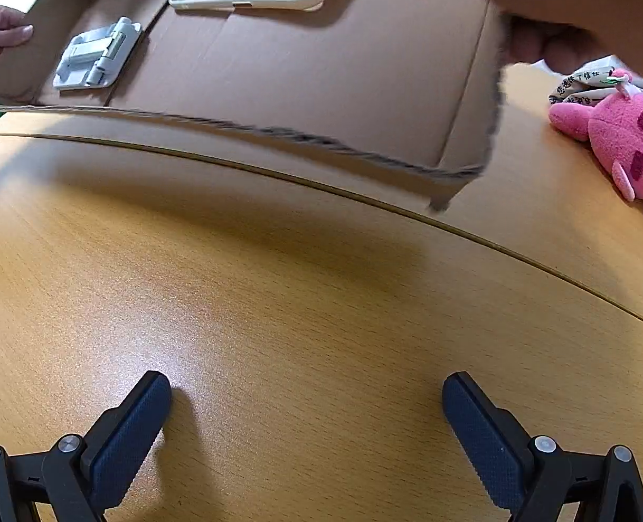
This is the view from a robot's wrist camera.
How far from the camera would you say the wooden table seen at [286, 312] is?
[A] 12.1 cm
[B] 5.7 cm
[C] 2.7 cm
A
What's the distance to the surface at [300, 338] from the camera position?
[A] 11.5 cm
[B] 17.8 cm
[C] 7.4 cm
A
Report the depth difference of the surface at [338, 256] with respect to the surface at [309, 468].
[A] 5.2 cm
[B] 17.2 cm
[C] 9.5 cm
A
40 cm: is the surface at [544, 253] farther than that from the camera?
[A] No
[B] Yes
A
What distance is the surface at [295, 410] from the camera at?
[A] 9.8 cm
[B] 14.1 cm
A
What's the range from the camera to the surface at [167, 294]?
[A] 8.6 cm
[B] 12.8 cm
B
